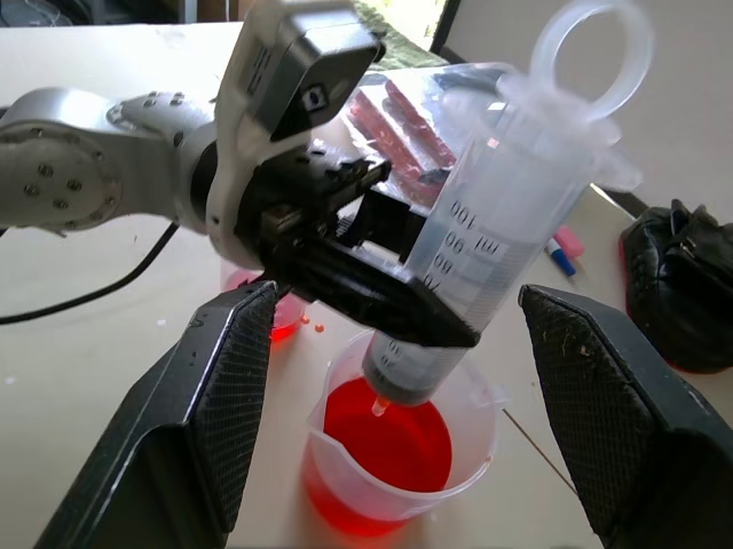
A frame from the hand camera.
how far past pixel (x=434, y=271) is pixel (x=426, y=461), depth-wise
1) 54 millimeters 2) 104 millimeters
2
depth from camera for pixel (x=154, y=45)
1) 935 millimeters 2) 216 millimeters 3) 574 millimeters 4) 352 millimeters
3
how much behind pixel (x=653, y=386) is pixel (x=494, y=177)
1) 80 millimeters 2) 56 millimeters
1
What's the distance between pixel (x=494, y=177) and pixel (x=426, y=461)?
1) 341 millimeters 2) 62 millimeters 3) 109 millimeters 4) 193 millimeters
4
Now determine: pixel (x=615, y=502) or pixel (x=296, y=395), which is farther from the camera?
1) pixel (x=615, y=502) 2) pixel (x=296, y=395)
2
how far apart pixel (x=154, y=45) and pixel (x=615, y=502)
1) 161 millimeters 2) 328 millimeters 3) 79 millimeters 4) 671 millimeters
4
